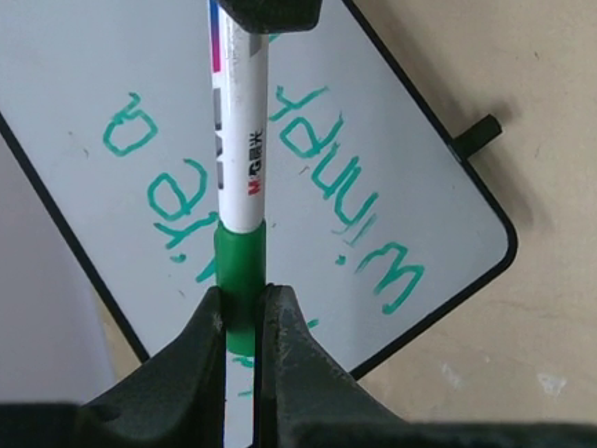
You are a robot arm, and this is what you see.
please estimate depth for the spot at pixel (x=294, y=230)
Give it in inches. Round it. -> 13 inches
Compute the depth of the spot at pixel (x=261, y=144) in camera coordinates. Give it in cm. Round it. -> 11 centimeters
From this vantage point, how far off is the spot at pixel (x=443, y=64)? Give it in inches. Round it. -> 14 inches
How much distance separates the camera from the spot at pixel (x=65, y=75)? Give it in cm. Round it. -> 32 centimeters
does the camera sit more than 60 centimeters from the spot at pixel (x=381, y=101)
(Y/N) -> N
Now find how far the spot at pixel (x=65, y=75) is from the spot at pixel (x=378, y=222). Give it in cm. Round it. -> 19 centimeters
